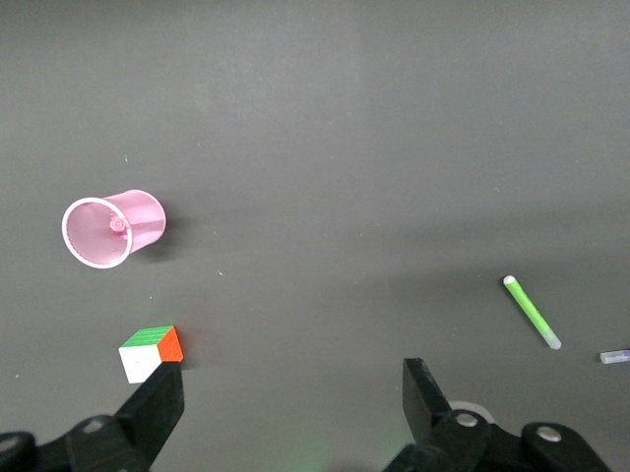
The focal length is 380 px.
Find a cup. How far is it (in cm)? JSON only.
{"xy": [138, 218], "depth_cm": 49.2}
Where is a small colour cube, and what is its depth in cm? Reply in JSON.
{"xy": [152, 351], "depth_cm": 54.7}
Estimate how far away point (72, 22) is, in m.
0.495
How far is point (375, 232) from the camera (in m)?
0.531
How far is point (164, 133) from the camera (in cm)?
52.2
